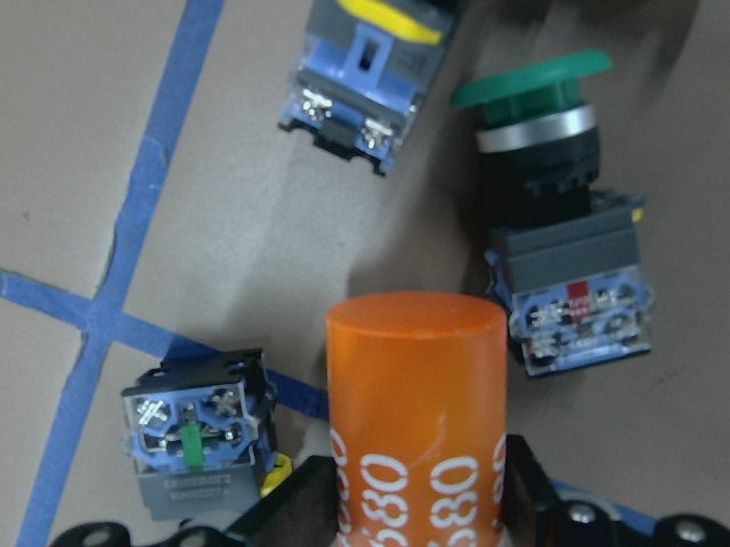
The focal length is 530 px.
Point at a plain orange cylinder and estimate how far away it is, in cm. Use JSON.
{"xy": [416, 359], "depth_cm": 11.2}
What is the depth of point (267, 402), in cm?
15.8
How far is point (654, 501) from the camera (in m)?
0.177
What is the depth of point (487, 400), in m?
0.118
